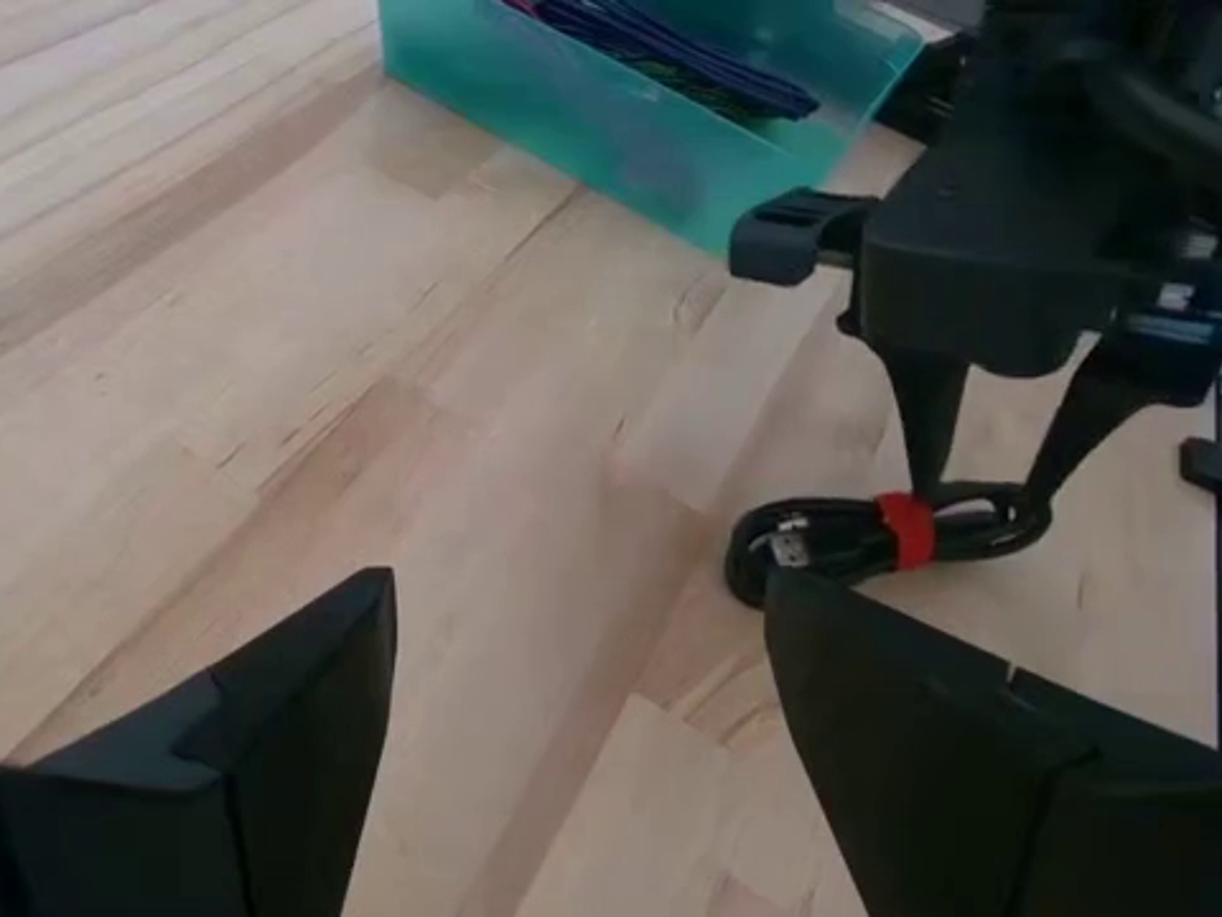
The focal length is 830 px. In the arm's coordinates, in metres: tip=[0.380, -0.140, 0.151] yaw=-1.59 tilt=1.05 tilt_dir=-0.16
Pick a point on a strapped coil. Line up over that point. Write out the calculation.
Strapped coil: pixel (877, 538)
Going straight down, the gripper lands at: (414, 876)
Offset right in the image: about 0.153 m
Offset up in the image: about 0.113 m
Image right, in the arm's axes = (cos(yaw), sin(yaw)) = (cos(-1.59), sin(-1.59)) = (-0.019, -1.000)
Image up, in the arm's axes = (-sin(yaw), cos(yaw)) = (1.000, -0.019)
Move = offset right * image right + offset up * image up = 0.153 * (-0.019, -1.000) + 0.113 * (1.000, -0.019) = (0.110, -0.155) m
Goal = tip + move = (0.380, -0.140) + (0.110, -0.155) = (0.490, -0.295) m
Length of the move = sqrt(0.110^2 + (-0.155)^2) = 0.190 m
Lined up before the move (within 0.02 m)? 0.190 >= 0.02, so no
